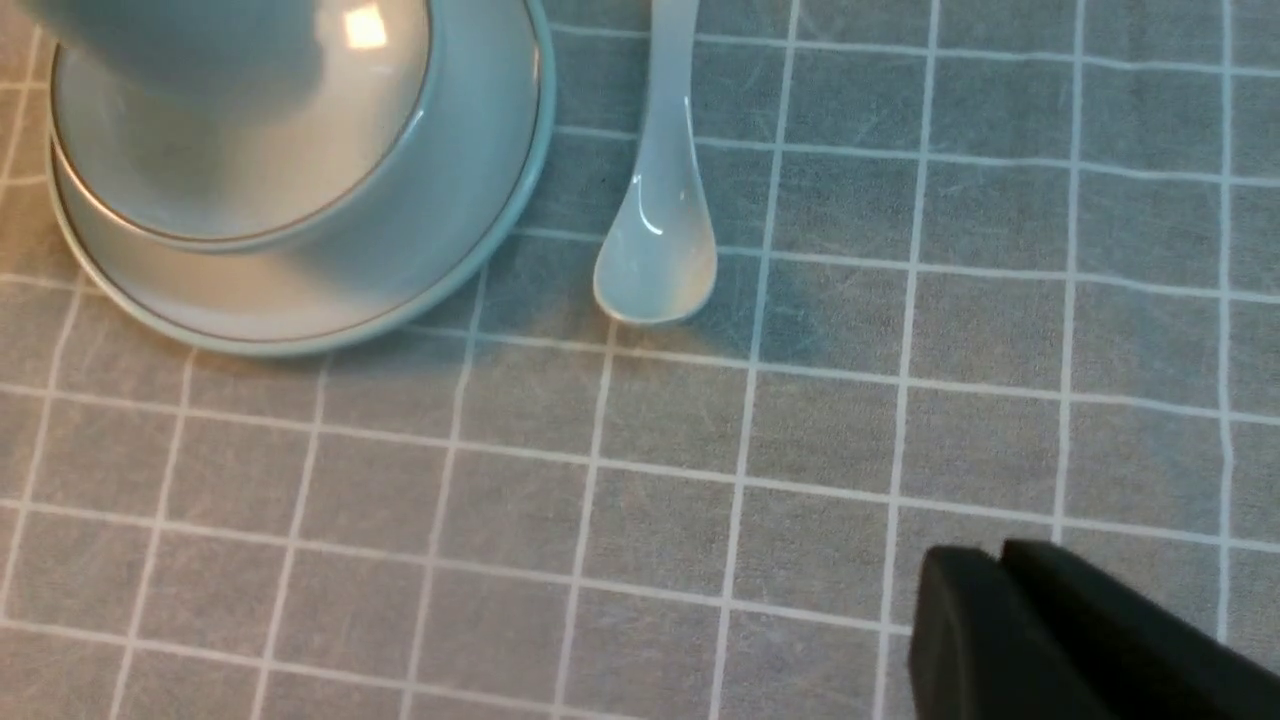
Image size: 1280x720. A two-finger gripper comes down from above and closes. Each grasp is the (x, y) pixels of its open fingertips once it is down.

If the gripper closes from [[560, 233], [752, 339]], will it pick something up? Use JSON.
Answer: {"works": true}

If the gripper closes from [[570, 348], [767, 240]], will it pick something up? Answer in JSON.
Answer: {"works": true}

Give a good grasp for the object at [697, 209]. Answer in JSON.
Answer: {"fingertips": [[569, 253], [745, 226]]}

